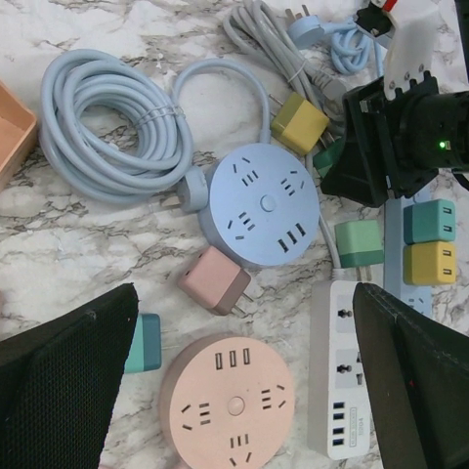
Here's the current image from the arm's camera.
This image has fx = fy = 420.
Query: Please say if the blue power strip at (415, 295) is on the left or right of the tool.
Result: Right
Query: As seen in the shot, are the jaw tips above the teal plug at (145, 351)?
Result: Yes
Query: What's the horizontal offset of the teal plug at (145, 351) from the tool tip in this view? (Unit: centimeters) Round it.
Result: 8 centimeters to the left
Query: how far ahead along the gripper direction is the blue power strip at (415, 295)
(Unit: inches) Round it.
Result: 6 inches
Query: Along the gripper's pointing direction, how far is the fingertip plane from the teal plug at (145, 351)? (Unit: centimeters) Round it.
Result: 5 centimeters
